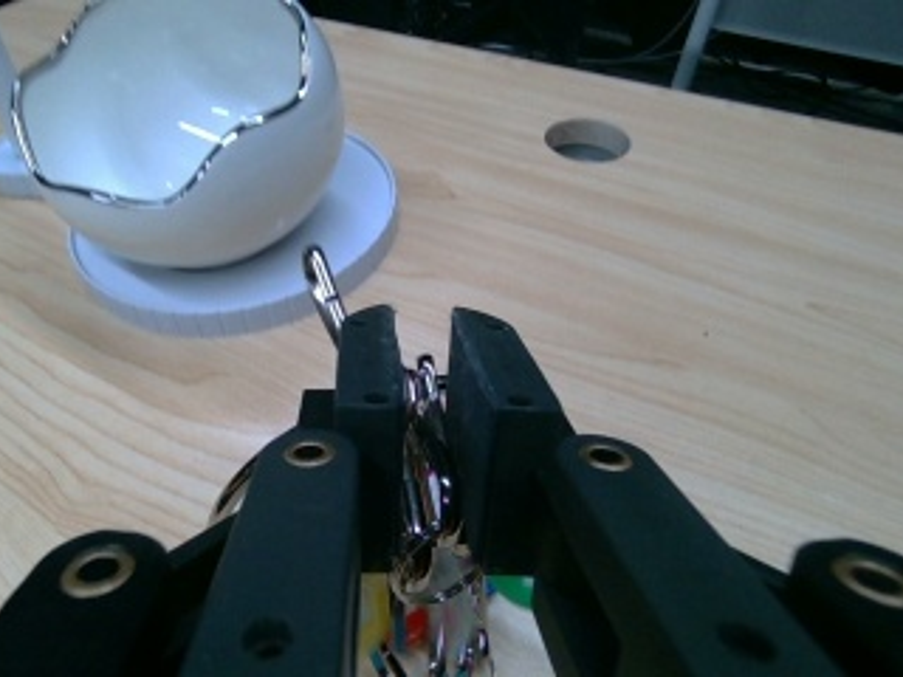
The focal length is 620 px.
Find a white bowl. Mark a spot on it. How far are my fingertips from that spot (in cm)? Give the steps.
Where the fingertips would meet: pixel (419, 373), depth ≈ 11.2 cm
White bowl: pixel (179, 105), depth ≈ 31.2 cm
Ahead = object depth - fingertip depth = 31.2 - 11.2 = 20.0 cm
Right of the fingertips ≈ -10.7 cm
Down from the fingertips ≈ -12.5 cm
Distance = √(ahead² + right² + down²) = √(20.0² + (-10.7)² + (-12.5)²) = 25.9 cm
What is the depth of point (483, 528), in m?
0.083
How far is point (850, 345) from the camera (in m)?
0.253
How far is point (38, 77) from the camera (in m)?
0.262
